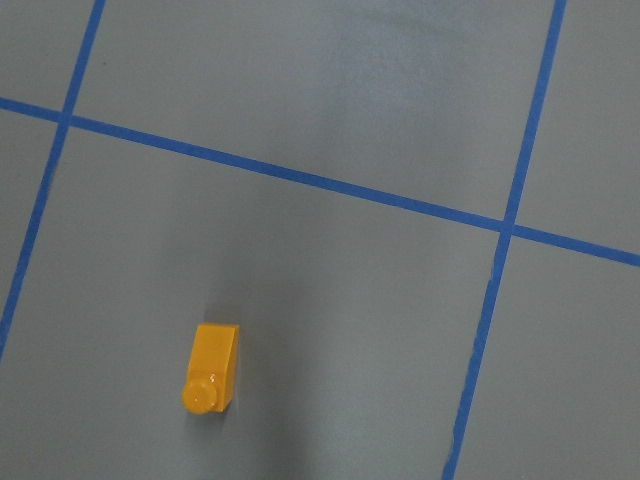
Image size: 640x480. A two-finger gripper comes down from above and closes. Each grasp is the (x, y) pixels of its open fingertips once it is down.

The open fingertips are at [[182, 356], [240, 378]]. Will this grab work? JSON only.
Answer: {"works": true}

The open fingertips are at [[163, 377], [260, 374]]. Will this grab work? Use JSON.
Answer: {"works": true}

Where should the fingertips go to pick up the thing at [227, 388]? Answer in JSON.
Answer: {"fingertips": [[179, 362], [244, 368]]}

